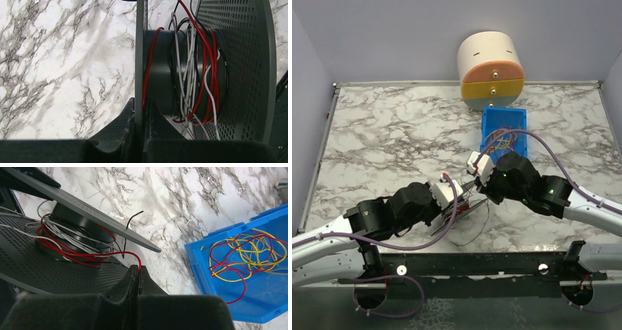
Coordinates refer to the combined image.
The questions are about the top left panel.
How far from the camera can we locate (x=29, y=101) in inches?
14.49

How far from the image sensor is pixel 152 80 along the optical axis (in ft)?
0.524

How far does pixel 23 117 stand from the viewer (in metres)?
0.369

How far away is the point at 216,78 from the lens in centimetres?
15.3

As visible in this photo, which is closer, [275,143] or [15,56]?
[275,143]

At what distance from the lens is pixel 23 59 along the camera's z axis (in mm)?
377

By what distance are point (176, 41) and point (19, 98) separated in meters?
0.323

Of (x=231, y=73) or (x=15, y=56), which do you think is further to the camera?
(x=15, y=56)

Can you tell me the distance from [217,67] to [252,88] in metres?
0.038

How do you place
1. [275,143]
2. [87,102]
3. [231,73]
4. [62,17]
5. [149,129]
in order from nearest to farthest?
[149,129], [231,73], [275,143], [87,102], [62,17]

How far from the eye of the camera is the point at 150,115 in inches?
4.23

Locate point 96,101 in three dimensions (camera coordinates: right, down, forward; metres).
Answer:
(-0.074, 0.032, 0.337)

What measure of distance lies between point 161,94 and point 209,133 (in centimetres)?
5.7

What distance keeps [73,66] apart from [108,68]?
0.061 m

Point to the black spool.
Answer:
(165, 73)

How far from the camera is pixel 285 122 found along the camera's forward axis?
0.880 feet

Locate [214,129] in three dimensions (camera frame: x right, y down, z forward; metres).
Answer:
(0.056, 0.037, 0.165)

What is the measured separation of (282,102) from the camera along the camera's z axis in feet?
0.889
